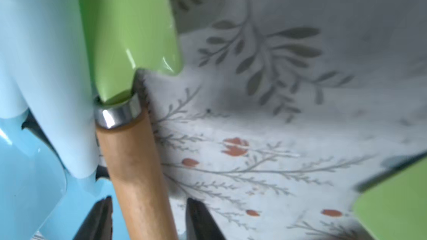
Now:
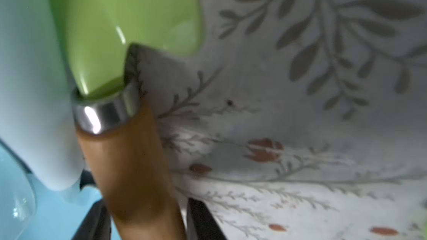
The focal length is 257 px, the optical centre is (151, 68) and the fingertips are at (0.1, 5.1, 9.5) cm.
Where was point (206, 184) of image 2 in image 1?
[195, 175]
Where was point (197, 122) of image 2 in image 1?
[185, 125]
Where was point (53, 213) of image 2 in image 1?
[73, 200]
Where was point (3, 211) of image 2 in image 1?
[33, 198]
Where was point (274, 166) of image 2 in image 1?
[244, 159]
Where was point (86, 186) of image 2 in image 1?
[100, 178]
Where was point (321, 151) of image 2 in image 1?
[275, 147]
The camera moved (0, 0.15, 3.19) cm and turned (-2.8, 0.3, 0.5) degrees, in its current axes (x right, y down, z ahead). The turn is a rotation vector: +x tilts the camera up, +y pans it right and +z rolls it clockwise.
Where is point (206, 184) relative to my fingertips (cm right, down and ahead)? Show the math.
Match in image 1: (195, 175)
Lens distortion: small
Corrected for the turn = (195, 175) rotated by (2.8, -0.3, -0.5) degrees = (194, 160)
Shift in y = 160 - 184 = -24 px
Pixels from centre = 160 - 68 = 92 px
Depth = (focal length * move down - pixels from centre * move ahead) / shift = (257 * 0.15 - 92 * 3.19) / (-24) = (38.55 - 293.48) / (-24) = -254.93 / (-24) = 10.6 cm
Right of the camera ≈ 2.2 cm
Down from the camera ≈ 4.5 cm
From the fingertips = (right, down, depth) - fingertips = (2.2, 4.5, 10.6) - (0.1, 5.1, 9.5) = (2.1, -0.6, 1.1) cm
Would closing now pinch that exact spot? maybe
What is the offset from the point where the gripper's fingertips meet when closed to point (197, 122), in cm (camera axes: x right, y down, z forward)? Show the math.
Match in image 1: (185, 125)
Lens distortion: small
Corrected for the turn = (185, 125) rotated by (2.8, -0.3, -0.5) degrees = (184, 112)
Shift in x = 184 - 197 = -13 px
Pixels from centre = 184 - 151 = 33 px
Depth = (focal length * move right - pixels from centre * move ahead) / shift = (257 * 0 - 33 * 3.19) / (-13) = (0 - 105.27) / (-13) = -105.27 / (-13) = 8.1 cm
Right of the camera = (x - centre x) * depth / focal length = (197 - 151) * 8.1 / 257 = 1.4 cm
Down from the camera = (y - centre y) * depth / focal length = (122 - 68) * 8.1 / 257 = 1.7 cm
From the fingertips = (right, down, depth) - fingertips = (1.4, 1.7, 8.1) - (0.1, 5.1, 9.5) = (1.3, -3.4, -1.4) cm
Would closing now pinch that exact spot? no
